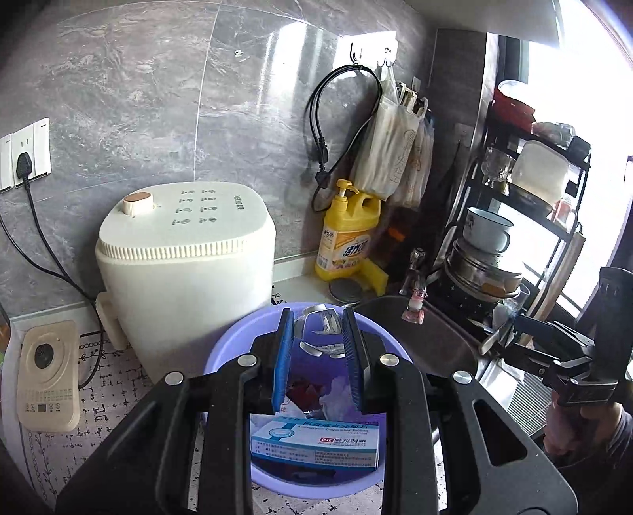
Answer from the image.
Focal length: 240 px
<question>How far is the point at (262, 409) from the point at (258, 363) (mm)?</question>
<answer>About 17 millimeters, straight-line.</answer>
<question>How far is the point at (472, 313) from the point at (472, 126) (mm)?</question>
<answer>About 485 millimeters, straight-line.</answer>
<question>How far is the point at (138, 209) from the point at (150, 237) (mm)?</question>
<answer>About 64 millimeters, straight-line.</answer>
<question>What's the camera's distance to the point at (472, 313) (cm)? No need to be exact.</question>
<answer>About 51 centimeters.</answer>
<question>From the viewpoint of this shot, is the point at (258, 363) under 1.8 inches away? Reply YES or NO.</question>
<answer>NO.</answer>
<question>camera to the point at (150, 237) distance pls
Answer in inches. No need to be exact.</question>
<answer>Approximately 7 inches.</answer>
